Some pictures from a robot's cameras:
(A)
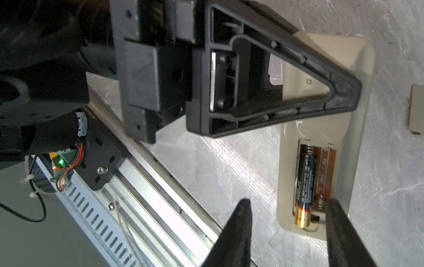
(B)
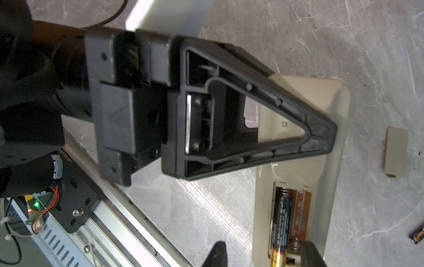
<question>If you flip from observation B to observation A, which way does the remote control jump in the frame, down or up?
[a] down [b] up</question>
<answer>b</answer>
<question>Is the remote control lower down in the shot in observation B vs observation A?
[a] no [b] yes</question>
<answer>b</answer>
